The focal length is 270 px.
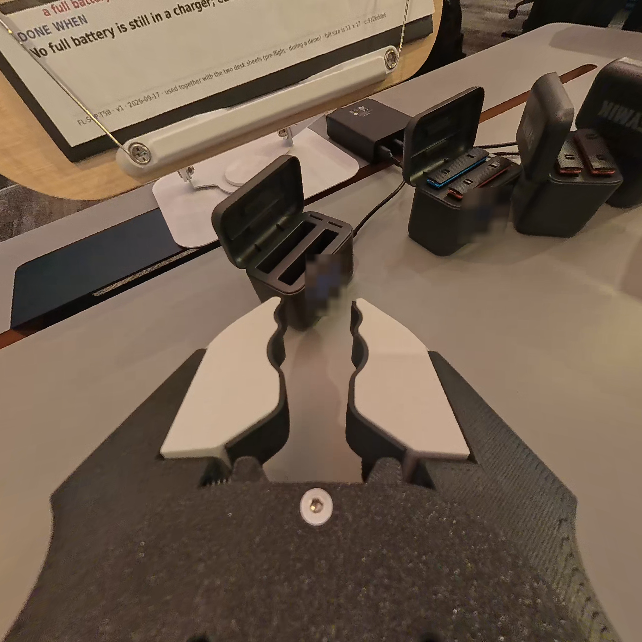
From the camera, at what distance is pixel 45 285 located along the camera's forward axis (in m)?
0.268

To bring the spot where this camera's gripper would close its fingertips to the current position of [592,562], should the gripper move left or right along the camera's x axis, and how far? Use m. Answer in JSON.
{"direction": "right", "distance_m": 0.126}

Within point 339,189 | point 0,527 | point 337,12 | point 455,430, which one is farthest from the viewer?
point 339,189

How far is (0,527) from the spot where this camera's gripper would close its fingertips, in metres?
0.229

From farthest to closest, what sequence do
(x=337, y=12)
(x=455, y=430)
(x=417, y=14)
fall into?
1. (x=417, y=14)
2. (x=337, y=12)
3. (x=455, y=430)

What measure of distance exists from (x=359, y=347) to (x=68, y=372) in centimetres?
24.2

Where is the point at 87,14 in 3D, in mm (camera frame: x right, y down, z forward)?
(-124, -162, 143)

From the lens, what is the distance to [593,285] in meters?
0.202

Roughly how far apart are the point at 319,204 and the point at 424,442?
27.6 cm

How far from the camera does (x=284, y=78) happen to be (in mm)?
188

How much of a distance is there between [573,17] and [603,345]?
1.088m

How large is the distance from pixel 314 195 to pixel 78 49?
20.1 cm

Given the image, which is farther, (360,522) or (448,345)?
(448,345)

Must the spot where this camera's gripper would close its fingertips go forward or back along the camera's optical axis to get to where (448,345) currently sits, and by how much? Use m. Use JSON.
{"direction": "forward", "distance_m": 0.046}

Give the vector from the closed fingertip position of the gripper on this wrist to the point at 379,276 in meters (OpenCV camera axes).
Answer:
(0.051, -0.029, 0.086)

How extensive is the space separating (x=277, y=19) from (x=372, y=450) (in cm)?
25.6

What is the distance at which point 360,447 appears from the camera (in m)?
0.074

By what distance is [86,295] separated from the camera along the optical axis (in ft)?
0.837

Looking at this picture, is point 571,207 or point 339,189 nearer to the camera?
point 571,207

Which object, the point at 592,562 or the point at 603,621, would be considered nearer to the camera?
the point at 603,621

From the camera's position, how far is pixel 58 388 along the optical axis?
204 millimetres

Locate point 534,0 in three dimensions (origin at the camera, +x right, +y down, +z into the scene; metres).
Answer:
(0.629, -0.945, 0.793)

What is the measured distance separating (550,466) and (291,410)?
14.8cm

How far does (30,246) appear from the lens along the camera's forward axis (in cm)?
30.7

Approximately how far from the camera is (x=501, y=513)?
0.052 m

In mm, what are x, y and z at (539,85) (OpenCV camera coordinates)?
(157, -170, 194)

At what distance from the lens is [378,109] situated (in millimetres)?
339
